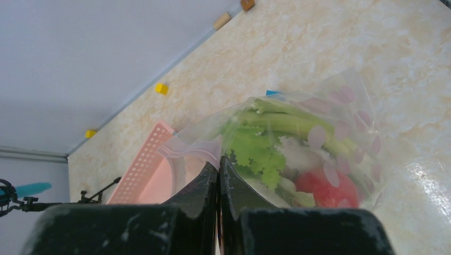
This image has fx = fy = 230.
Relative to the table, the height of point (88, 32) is 213 mm.
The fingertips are 321 mm off the table.
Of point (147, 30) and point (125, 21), point (147, 30) is lower.
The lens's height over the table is 447 mm.
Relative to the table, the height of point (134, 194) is 26 mm.
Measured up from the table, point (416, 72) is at 0 mm.
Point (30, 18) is 310 mm above the table.
